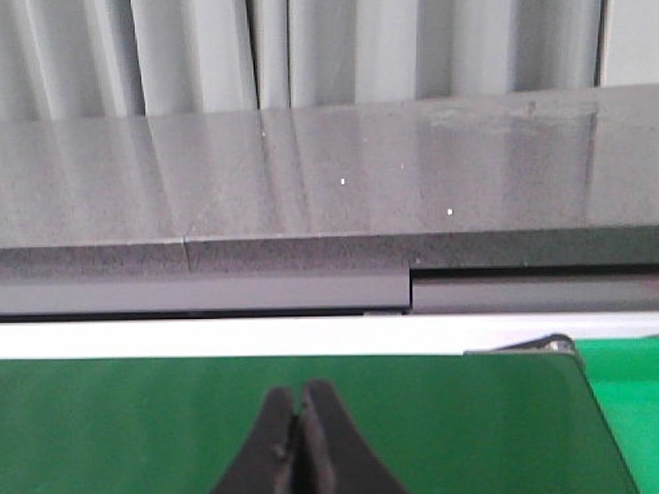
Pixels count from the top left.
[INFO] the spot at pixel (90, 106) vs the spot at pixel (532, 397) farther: the spot at pixel (90, 106)
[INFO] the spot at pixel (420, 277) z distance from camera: 643 mm
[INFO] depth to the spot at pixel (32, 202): 775 mm
